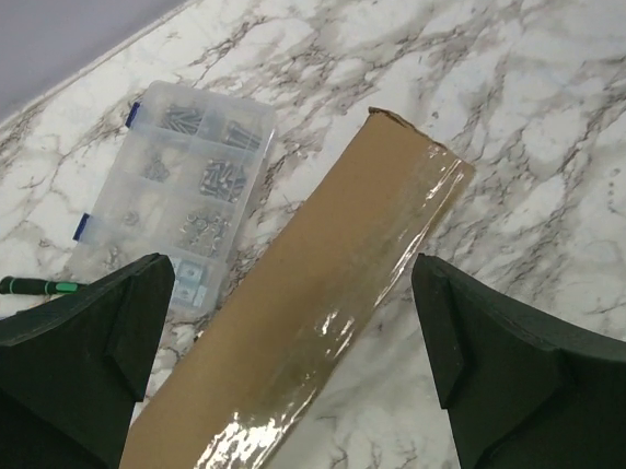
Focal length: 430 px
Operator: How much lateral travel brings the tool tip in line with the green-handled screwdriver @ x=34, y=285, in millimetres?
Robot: Should be 260 millimetres to the left.
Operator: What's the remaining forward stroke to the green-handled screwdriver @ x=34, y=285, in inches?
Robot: The green-handled screwdriver @ x=34, y=285: 5.0 inches.
